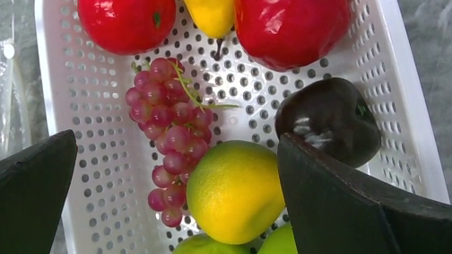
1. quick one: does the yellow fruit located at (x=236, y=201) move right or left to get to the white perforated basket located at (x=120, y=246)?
Left.
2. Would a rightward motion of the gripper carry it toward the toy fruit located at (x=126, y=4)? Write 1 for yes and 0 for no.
0
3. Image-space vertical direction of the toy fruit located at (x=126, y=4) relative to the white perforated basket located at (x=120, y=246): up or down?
Up.
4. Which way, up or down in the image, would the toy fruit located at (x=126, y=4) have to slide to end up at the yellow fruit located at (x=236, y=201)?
Down.
